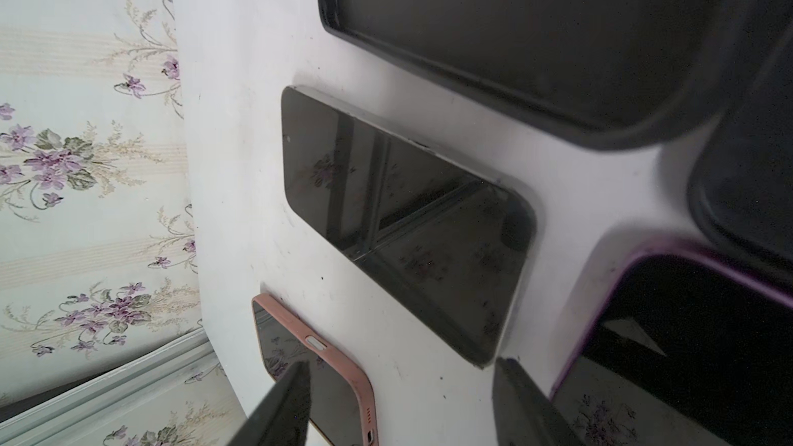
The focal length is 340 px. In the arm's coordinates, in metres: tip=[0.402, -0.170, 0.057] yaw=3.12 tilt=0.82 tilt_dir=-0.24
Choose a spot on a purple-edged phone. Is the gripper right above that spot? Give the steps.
Purple-edged phone: at (714, 358)
Where the gripper would land: (485, 311)
Gap right in the image: about 0.058 m
Gap up in the image: about 0.020 m (measured in the arm's xy plane; from this camera angle, the point appears below the landing spot)
Image right, in the arm's axes = (cos(yaw), sin(yaw)) = (cos(3.12), sin(3.12)) = (-1.000, 0.022)
Image up, in the arm's axes = (-sin(yaw), cos(yaw)) = (-0.022, -1.000)
Move = gap right * image right + gap up * image up = 0.058 * (-1.000, 0.022) + 0.020 * (-0.022, -1.000) = (-0.058, -0.019) m
New position = tip + move = (0.402, -0.170) + (-0.058, -0.019) = (0.344, -0.189) m
Distance to move = sqrt((-0.058)^2 + (-0.019)^2) = 0.061 m
Lined up (within 0.02 m)? 0.061 >= 0.02, so no
